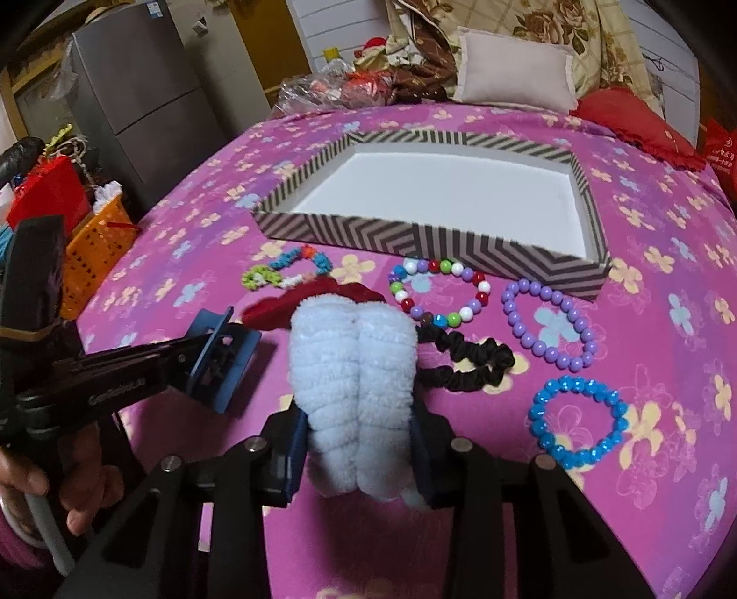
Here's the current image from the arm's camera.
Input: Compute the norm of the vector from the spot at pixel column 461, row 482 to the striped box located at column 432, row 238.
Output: Roughly 169 millimeters.
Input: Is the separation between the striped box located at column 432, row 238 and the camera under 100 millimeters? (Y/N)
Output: N
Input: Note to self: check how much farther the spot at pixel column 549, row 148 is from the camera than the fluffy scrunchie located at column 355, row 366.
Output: The spot at pixel column 549, row 148 sits 175 millimeters further back.
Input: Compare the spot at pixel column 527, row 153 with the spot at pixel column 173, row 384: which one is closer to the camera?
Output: The spot at pixel column 173, row 384 is closest.
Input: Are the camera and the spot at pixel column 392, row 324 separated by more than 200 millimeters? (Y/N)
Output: N
